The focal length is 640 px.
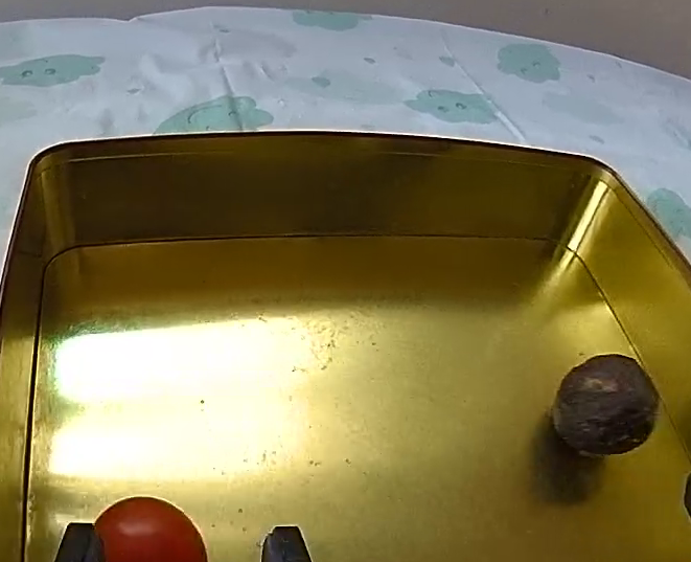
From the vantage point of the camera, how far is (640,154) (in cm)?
40.9

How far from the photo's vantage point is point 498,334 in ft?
0.810

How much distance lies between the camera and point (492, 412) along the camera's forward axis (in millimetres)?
219

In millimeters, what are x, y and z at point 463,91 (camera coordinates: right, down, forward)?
(82, -124, 408)

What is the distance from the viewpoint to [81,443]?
17.6 centimetres

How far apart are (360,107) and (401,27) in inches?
5.41

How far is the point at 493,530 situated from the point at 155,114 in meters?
0.257

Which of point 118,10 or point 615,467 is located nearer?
point 615,467

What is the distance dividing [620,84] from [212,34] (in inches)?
13.11

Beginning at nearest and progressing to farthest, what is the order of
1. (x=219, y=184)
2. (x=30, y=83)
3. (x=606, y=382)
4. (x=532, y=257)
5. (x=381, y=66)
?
(x=606, y=382) < (x=219, y=184) < (x=532, y=257) < (x=30, y=83) < (x=381, y=66)

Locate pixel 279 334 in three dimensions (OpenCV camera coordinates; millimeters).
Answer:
(-23, 19, 224)

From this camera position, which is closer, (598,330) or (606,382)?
(606,382)

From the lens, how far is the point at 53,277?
220mm

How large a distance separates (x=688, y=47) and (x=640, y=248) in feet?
1.973

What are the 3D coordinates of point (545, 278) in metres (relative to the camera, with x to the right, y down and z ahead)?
(0.089, -0.003, 0.278)

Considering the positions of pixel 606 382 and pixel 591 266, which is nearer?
pixel 606 382

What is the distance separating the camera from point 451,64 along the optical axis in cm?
43.7

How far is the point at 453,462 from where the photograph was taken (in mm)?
201

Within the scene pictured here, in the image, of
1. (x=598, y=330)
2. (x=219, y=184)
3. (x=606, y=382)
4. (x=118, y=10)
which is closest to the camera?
(x=606, y=382)

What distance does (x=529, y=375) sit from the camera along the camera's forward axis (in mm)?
236

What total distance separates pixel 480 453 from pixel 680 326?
100 millimetres

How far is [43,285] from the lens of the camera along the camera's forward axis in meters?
0.208

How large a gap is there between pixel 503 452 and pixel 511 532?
0.029 meters
